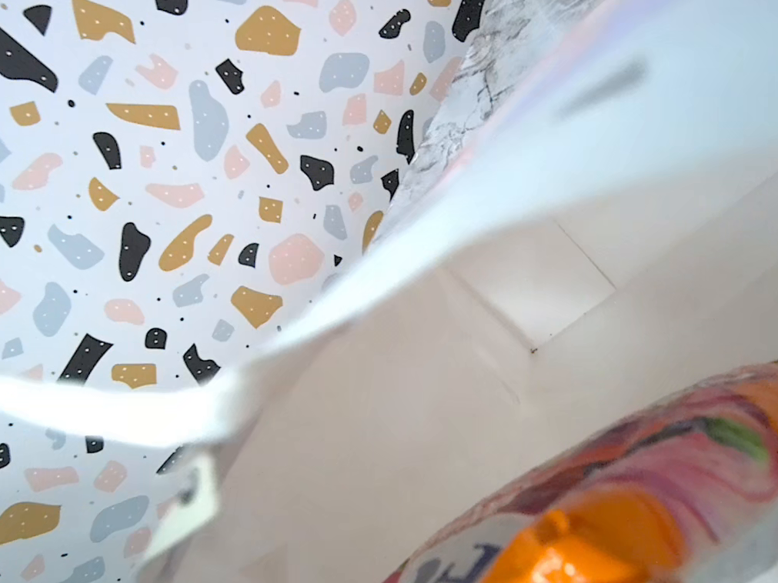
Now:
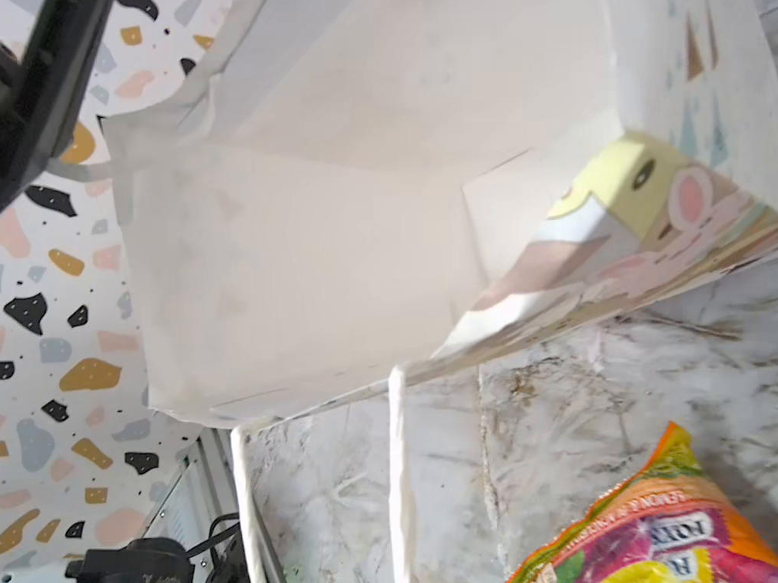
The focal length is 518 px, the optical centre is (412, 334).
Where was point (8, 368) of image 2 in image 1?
out of view
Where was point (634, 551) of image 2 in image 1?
out of view
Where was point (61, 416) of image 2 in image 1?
out of view
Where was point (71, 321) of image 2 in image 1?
out of view
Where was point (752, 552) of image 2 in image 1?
out of view
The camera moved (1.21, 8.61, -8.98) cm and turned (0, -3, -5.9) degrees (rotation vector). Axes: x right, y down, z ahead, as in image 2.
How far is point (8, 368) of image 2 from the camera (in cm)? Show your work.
In image 1: out of view, so can't triangulate
Depth by eye ≈ 56.5 cm
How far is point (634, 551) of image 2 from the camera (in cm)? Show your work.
In image 1: out of view, so can't triangulate
Depth by eye ≈ 23.2 cm
